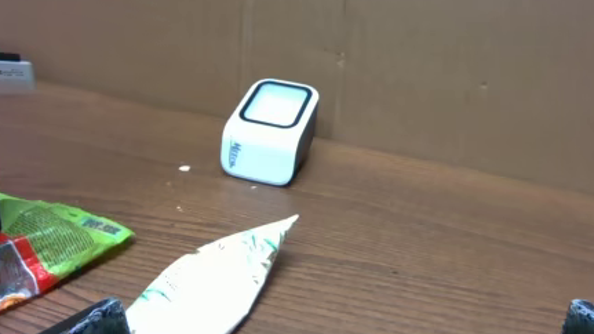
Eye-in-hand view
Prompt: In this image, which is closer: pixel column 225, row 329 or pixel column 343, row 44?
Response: pixel column 225, row 329

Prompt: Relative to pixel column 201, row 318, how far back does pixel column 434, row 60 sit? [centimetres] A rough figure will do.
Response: roughly 27 centimeters

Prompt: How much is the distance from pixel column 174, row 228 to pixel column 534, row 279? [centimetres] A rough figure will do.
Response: roughly 34 centimeters

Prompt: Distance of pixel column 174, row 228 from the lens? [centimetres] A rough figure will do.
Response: roughly 44 centimeters

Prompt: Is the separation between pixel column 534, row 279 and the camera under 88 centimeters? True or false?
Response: true

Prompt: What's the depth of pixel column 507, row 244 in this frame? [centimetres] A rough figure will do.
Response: roughly 45 centimeters

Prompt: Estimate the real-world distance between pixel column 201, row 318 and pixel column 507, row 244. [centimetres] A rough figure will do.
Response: roughly 32 centimeters

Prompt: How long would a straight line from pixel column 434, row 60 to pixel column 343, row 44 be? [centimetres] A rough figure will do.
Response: roughly 12 centimeters

